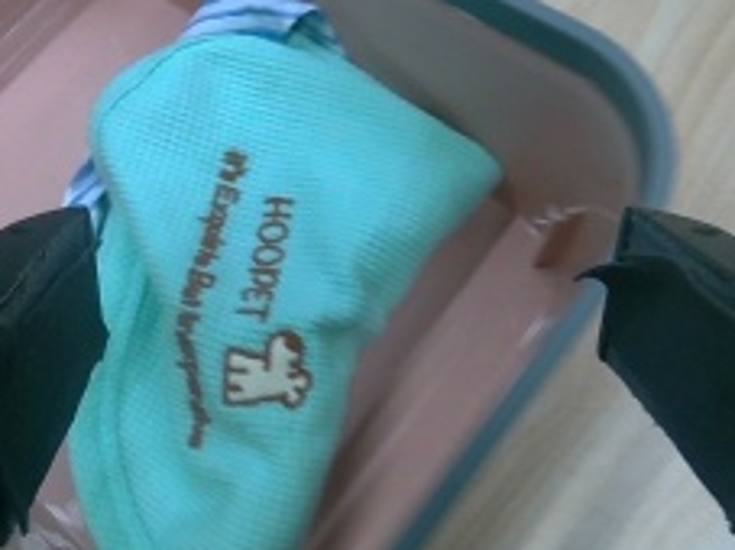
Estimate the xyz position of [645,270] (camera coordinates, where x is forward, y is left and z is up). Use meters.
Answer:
(0.098, -0.037, 0.001)

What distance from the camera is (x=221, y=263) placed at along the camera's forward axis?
0.660 feet

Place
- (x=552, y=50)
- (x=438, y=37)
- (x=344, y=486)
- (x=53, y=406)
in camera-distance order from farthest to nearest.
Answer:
(x=344, y=486) > (x=438, y=37) > (x=552, y=50) > (x=53, y=406)

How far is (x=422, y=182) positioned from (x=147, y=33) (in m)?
0.148

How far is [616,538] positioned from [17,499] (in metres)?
0.182

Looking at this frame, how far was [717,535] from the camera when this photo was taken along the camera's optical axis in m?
0.209

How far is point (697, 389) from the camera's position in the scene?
0.089 metres

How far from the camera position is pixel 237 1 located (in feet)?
0.743

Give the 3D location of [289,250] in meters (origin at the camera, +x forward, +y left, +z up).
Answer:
(0.202, 0.023, 0.007)

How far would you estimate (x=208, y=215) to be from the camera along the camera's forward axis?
8.07 inches

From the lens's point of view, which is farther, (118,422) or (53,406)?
(118,422)

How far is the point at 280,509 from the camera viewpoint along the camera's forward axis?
0.186m

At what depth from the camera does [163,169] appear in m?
0.208

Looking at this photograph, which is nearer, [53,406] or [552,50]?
[53,406]

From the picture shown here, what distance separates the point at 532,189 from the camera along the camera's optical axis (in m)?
0.224

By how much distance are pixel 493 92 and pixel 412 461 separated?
0.113 meters

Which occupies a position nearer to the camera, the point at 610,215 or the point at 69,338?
the point at 69,338

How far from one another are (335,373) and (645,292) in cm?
11.0

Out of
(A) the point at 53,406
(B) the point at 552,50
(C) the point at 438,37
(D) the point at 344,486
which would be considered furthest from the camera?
(D) the point at 344,486

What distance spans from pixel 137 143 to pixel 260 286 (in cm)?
6.0

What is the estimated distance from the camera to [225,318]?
0.197 metres

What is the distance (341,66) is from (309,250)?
0.065 m

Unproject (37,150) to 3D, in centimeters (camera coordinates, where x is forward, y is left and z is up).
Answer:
(27.0, 13.3, 5.0)
